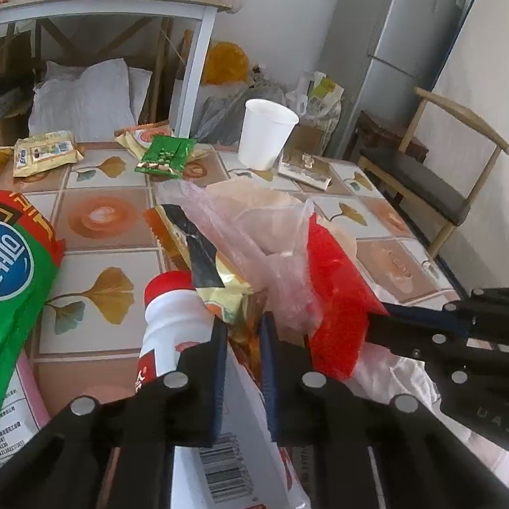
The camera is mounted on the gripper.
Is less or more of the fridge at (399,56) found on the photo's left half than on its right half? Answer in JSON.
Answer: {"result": "less"}
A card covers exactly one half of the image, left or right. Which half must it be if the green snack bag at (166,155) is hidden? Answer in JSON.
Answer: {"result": "left"}
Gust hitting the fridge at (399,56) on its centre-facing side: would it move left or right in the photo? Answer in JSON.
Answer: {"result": "right"}
